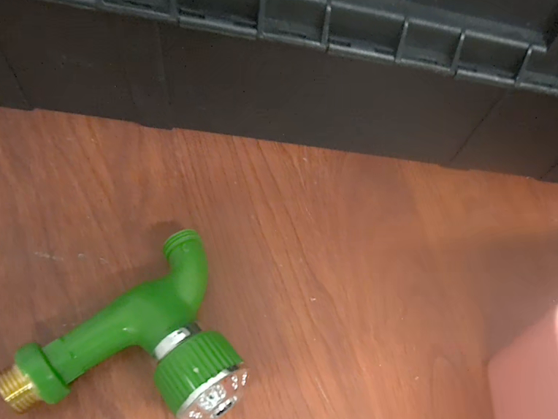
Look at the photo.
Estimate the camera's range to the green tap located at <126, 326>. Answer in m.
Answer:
Estimated at 0.238 m.
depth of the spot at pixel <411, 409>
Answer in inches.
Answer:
Around 10.0 in.
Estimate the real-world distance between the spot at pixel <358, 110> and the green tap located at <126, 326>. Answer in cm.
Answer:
About 15.5 cm, straight-line.
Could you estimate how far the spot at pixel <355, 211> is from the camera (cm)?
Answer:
It's roughly 30.2 cm from the lens.
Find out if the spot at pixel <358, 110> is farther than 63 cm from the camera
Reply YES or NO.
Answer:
NO
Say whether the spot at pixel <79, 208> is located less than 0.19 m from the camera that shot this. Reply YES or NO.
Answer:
NO
